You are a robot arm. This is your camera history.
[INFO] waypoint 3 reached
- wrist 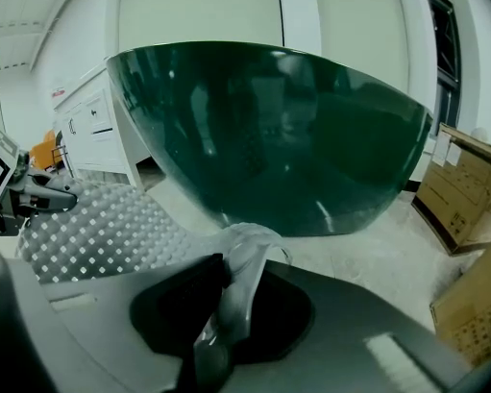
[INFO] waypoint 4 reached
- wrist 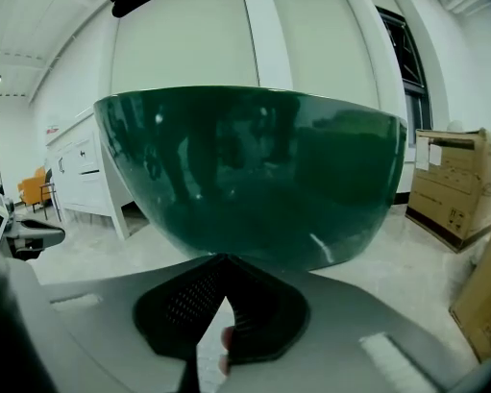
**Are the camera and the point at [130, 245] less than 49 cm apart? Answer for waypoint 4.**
No.

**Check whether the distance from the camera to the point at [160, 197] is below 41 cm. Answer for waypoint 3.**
No.

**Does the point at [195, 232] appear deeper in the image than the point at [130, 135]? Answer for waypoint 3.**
No.

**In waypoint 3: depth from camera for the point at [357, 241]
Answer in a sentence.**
As far as I can tell, the point at [357, 241] is 46.7 cm from the camera.

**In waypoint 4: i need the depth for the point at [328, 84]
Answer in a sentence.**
Seen from the camera, the point at [328, 84] lies at a depth of 81.9 cm.

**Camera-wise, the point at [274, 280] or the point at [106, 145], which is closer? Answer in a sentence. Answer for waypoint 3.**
Between the point at [274, 280] and the point at [106, 145], the one closer to the camera is the point at [274, 280].

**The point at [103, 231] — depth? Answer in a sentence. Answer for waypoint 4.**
The range from the camera to the point at [103, 231] is 74.6 cm.

